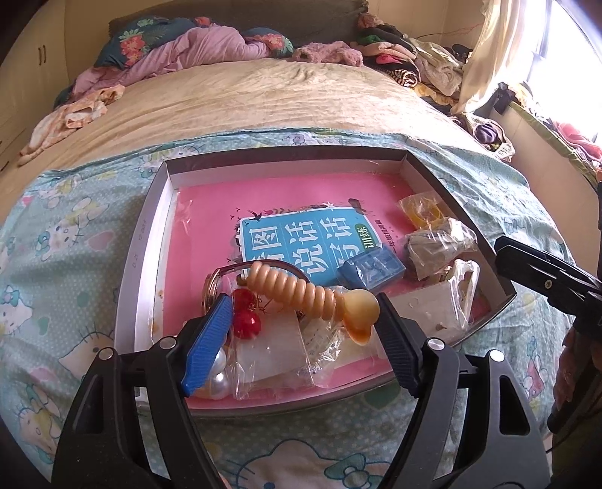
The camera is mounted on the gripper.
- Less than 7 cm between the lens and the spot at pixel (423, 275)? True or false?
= false
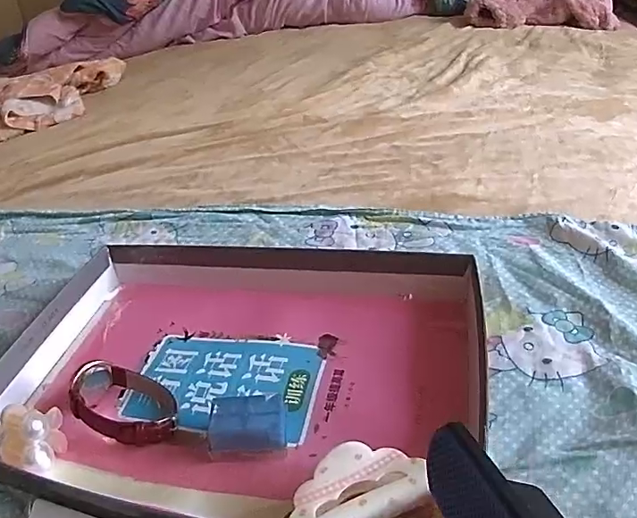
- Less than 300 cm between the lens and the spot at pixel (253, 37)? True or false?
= true
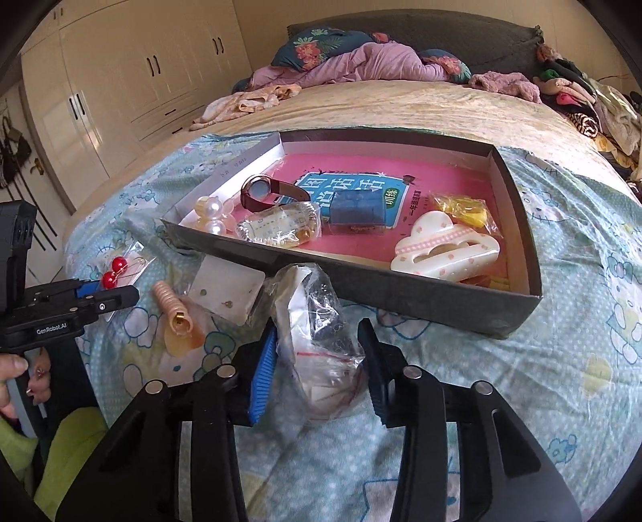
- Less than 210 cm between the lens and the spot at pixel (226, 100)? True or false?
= true
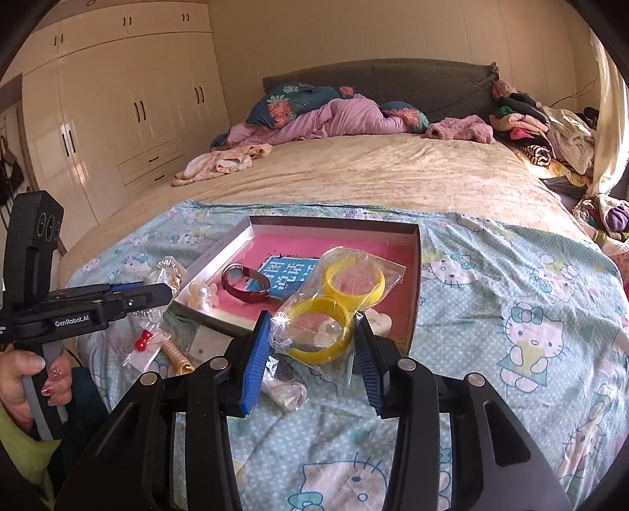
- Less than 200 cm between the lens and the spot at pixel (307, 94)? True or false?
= true
